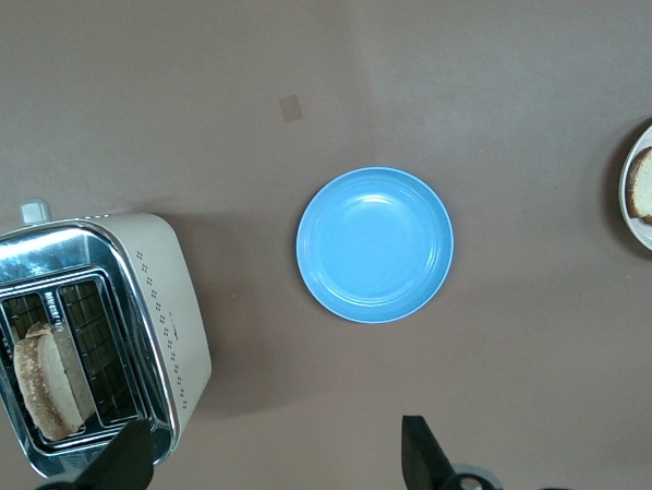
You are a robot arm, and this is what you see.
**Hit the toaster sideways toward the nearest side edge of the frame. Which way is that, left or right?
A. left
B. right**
A

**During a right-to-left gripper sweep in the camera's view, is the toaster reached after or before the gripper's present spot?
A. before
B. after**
B

